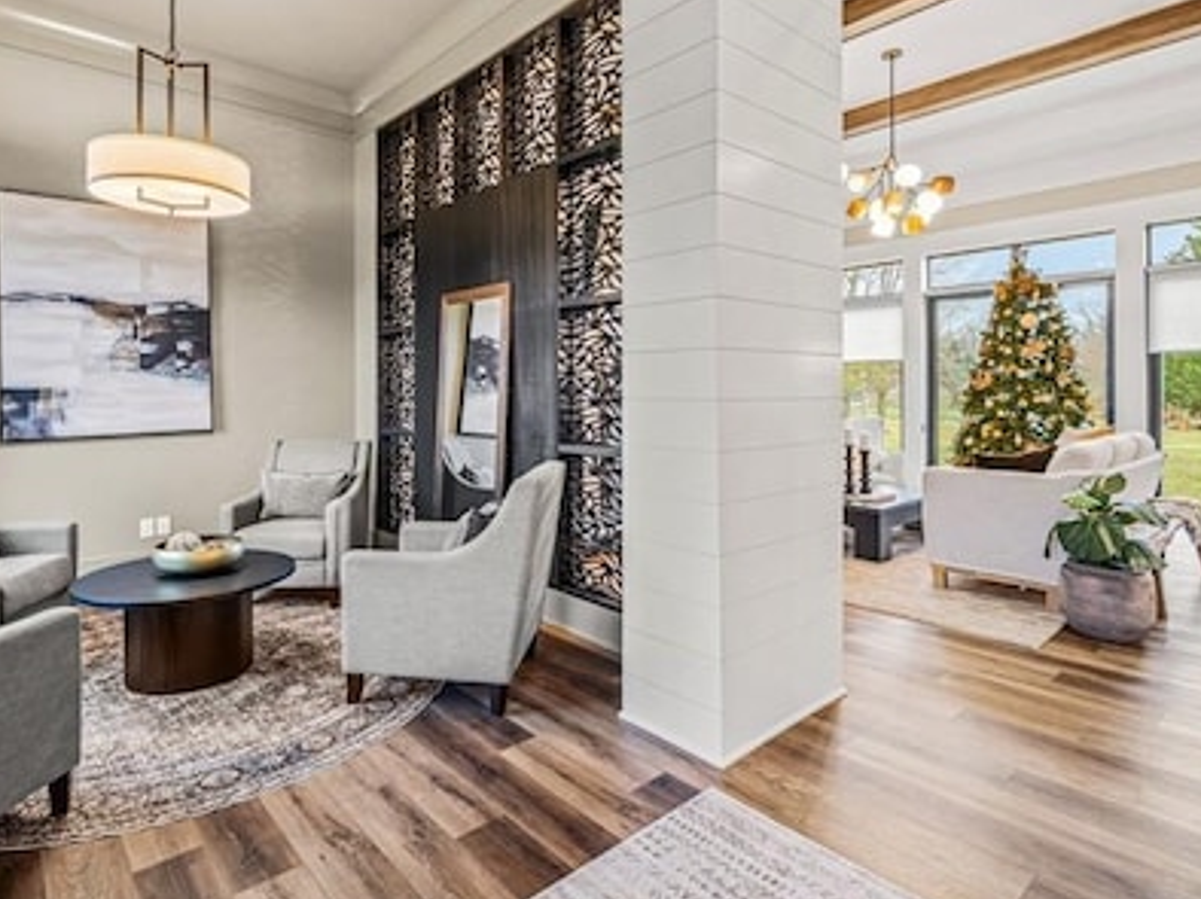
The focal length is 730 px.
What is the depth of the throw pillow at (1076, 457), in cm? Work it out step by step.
Edge pixels: (1050, 461), (1112, 454)
True size ≈ 34.3 cm
Size in pixels = sqrt((1112 - 1050)^2 + (461 - 454)^2) = 62 px
Depth = focal length * true size / size in pixels = 730 * 34.3 / 62 = 403.9 cm
